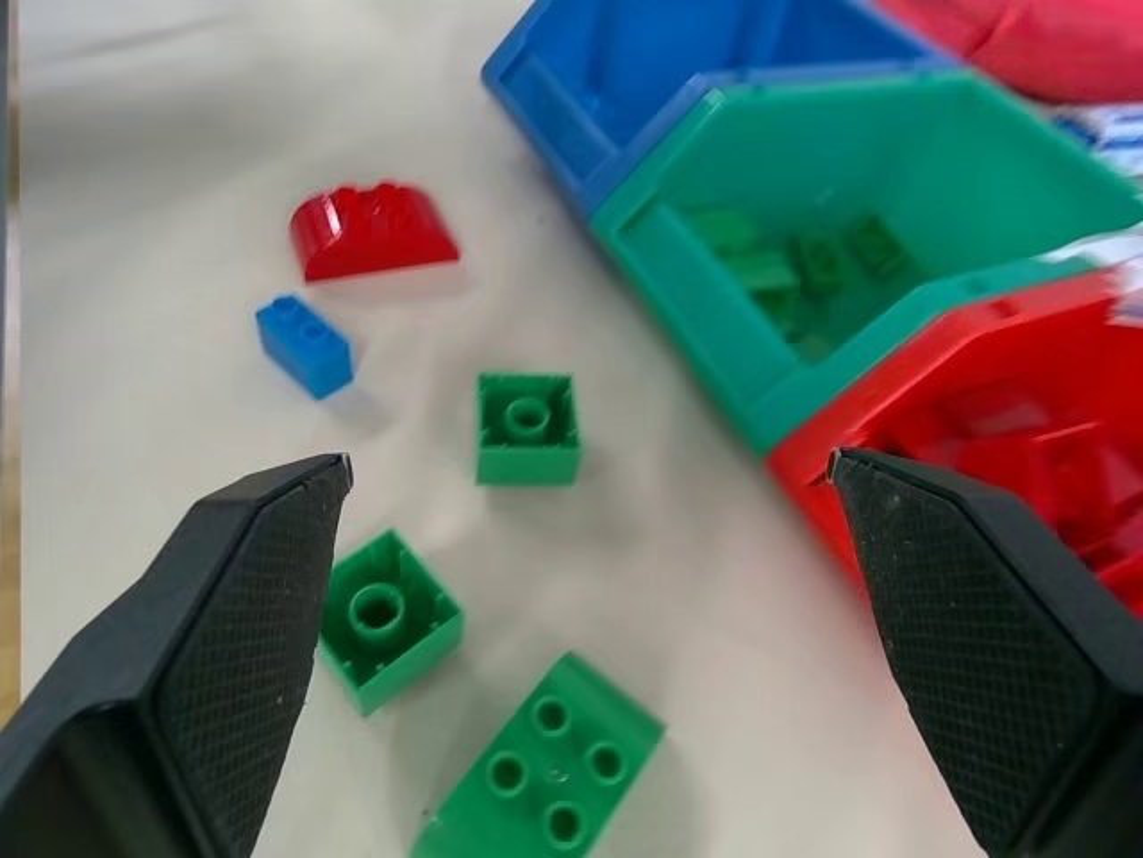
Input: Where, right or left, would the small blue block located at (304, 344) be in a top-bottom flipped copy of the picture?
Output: Left.
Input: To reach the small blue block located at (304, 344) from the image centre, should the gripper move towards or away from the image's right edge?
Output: Away from.
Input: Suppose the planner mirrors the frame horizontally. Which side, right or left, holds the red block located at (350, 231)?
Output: Right.
